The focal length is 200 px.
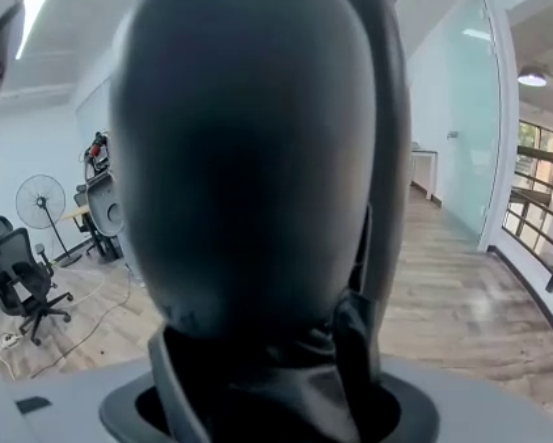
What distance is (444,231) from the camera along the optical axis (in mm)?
1800

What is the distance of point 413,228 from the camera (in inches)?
76.38

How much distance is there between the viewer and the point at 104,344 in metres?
0.912

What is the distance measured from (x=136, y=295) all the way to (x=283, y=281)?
1921 mm

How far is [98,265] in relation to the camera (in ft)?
6.482

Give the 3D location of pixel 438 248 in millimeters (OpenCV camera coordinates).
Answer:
(1492, 203, 1534)

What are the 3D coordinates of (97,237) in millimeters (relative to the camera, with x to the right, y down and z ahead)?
(-2518, 155, 2166)

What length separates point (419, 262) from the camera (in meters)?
1.392

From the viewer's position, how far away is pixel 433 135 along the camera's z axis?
90.62 inches

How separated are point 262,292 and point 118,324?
1729mm

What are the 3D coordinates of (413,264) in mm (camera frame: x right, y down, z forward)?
(1099, 310, 1386)

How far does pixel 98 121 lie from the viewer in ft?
7.006

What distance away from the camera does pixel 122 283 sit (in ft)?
5.182

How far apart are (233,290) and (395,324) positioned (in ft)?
4.029

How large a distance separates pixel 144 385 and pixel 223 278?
0.167 ft

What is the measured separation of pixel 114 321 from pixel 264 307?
1.780 meters

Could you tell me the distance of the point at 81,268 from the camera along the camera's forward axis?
1.965 meters

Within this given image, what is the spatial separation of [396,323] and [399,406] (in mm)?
1203
